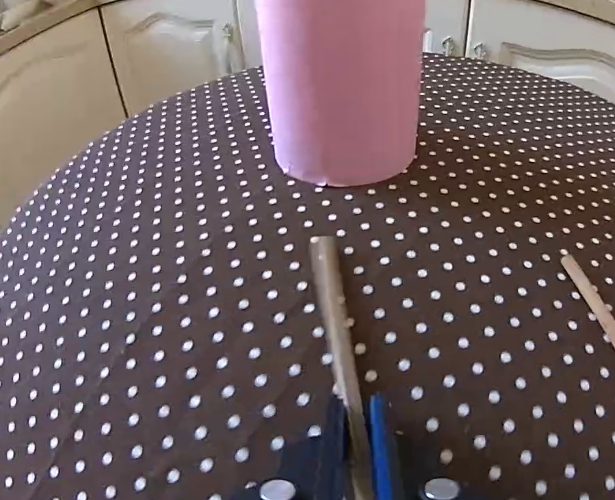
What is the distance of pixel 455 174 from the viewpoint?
21.9cm

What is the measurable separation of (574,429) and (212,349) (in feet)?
0.445

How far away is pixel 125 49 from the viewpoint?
0.855 meters

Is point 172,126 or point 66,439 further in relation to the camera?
point 172,126

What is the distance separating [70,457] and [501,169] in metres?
0.251

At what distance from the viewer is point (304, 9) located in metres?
0.154

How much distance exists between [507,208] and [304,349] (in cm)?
12.7

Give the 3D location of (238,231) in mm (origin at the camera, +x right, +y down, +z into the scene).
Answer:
(-32, -9, 196)

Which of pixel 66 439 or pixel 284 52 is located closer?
pixel 66 439

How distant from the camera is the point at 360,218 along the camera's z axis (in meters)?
0.195

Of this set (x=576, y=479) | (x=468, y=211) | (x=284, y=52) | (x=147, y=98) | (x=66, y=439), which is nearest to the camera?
(x=576, y=479)

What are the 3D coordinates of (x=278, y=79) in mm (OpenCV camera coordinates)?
(-15, -81, 189)

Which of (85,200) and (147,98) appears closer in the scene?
(85,200)

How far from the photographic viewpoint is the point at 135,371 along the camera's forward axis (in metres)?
0.148

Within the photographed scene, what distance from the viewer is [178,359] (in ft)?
0.493

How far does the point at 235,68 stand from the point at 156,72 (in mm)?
232

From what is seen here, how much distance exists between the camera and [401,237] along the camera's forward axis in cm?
18.7

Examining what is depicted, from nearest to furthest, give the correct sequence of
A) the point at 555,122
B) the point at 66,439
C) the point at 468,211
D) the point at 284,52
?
the point at 66,439
the point at 284,52
the point at 468,211
the point at 555,122

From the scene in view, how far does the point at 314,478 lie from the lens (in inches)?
3.23

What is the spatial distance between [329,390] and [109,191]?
0.181m

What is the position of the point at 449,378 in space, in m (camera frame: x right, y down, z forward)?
(0.049, 0.044, 0.136)

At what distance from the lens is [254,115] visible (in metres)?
0.289

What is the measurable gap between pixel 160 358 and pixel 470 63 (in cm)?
35.6
